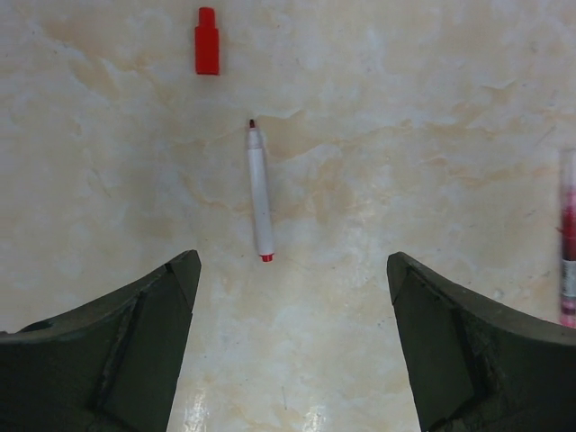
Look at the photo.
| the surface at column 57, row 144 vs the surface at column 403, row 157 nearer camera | The surface at column 57, row 144. |
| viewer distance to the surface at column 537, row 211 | 10.2 in. |
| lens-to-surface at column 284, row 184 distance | 8.8 in. |
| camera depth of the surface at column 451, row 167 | 9.5 in. |
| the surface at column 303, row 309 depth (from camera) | 9.6 in. |
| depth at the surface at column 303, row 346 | 9.8 in. |
